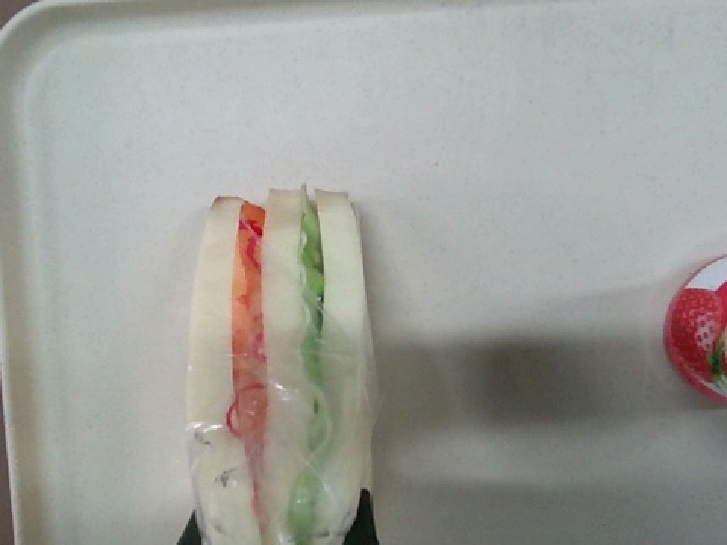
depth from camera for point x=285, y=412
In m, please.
0.131m from the camera.
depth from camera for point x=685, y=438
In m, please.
0.202m from the camera.
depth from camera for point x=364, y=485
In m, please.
0.136m from the camera.
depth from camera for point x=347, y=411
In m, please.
0.138m from the camera.
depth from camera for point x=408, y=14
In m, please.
0.201m from the camera.
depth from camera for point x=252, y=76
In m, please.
0.203m from the camera.
